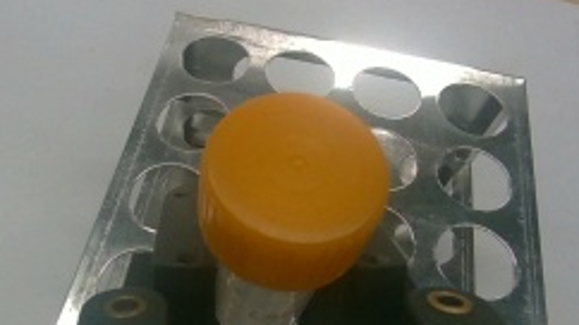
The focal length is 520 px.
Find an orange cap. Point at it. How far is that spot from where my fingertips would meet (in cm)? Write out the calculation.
Where the fingertips would meet: at (260, 262), depth ≈ 11.2 cm
Orange cap: at (295, 168), depth ≈ 5.3 cm
Ahead = object depth - fingertip depth = 5.3 - 11.2 = -5.9 cm
Right of the fingertips ≈ -0.1 cm
Down from the fingertips ≈ -1.3 cm
Distance = √(ahead² + right² + down²) = √((-5.9)² + (-0.1)² + (-1.3)²) = 6.0 cm
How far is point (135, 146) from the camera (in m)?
0.13
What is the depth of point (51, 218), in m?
0.20
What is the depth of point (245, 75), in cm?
14.4
